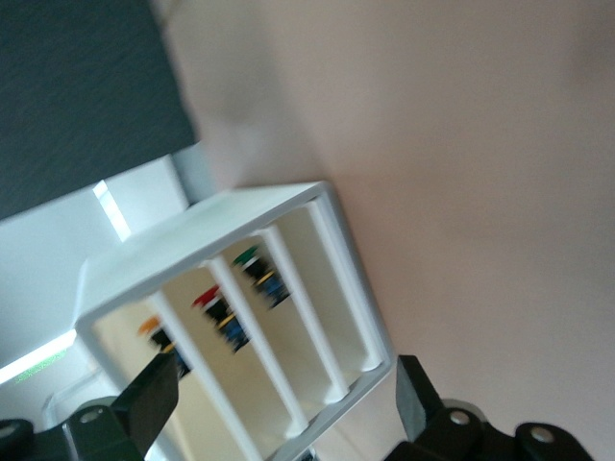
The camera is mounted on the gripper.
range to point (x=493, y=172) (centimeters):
26
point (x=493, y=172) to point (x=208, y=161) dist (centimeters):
64
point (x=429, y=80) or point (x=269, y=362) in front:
point (x=429, y=80)
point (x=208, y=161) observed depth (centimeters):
79
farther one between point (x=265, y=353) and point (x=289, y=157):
point (x=289, y=157)
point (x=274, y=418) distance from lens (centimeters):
47
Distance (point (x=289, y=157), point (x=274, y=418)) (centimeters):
33
